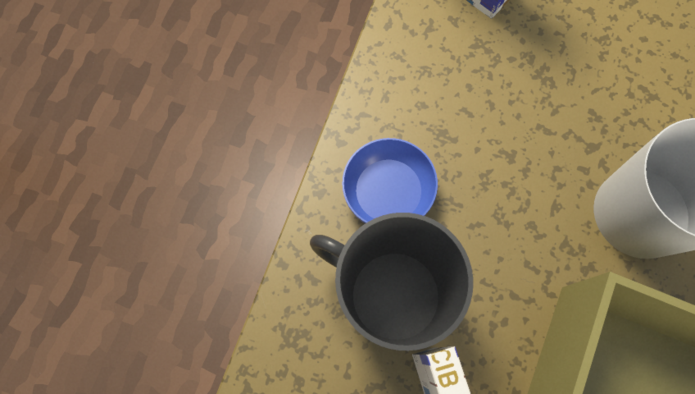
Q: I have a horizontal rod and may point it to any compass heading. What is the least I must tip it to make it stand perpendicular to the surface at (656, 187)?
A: 90 degrees
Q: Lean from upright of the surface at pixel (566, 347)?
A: 0 degrees
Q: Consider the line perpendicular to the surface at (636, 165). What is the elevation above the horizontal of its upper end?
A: 2 degrees
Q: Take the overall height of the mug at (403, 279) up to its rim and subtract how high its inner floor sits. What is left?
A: 111 mm
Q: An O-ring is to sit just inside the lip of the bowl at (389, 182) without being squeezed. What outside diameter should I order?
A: 79 mm
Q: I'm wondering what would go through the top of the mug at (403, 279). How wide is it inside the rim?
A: 84 mm
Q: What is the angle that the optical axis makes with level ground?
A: 74 degrees
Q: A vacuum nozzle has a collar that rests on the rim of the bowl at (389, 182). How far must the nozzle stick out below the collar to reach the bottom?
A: 24 mm
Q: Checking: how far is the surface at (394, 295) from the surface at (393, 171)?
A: 112 mm
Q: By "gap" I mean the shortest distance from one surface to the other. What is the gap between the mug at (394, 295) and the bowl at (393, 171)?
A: 12 mm
